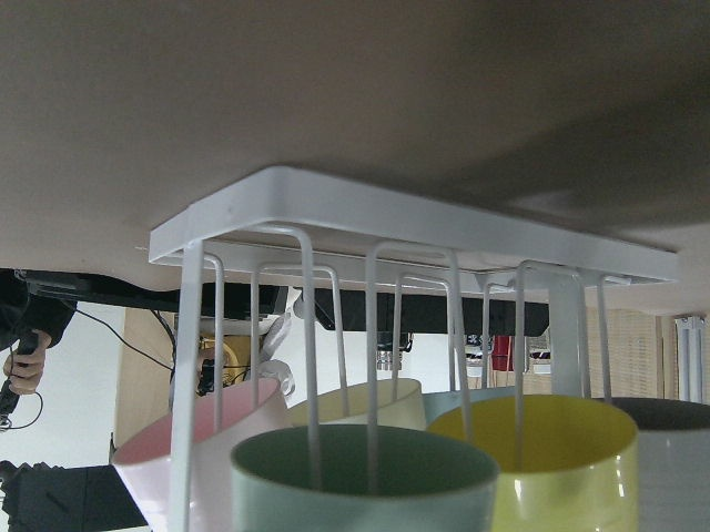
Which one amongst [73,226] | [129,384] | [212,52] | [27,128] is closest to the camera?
[212,52]

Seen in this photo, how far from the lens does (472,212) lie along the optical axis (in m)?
0.172

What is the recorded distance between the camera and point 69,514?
0.955 meters

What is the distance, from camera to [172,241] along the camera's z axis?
0.657 ft

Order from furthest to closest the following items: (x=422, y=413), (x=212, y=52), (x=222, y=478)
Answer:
(x=422, y=413) > (x=222, y=478) > (x=212, y=52)

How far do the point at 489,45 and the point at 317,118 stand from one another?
3.9 centimetres

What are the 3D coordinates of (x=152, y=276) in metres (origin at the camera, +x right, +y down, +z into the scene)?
(-0.163, 0.006, 0.414)

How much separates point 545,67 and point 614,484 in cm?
13.5

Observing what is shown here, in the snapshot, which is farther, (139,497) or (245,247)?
(245,247)

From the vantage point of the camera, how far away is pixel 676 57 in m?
0.077

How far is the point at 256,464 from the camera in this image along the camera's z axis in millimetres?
152

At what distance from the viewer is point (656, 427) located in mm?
221

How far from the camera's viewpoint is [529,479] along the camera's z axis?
0.157 meters

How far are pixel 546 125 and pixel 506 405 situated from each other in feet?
0.492

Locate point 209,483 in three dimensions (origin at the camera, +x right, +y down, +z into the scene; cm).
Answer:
(-5.5, 8.1, 19.4)

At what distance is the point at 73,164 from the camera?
0.456 feet

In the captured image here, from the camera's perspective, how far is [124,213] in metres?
0.202

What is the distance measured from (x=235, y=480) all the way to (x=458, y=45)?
0.117 m

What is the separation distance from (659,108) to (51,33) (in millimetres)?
102

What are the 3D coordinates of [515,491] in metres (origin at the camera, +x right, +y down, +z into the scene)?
(0.049, 0.068, 0.158)

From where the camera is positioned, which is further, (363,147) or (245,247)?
(245,247)

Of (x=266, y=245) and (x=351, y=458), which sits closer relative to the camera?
(x=351, y=458)

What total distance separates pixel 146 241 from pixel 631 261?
23.4 cm
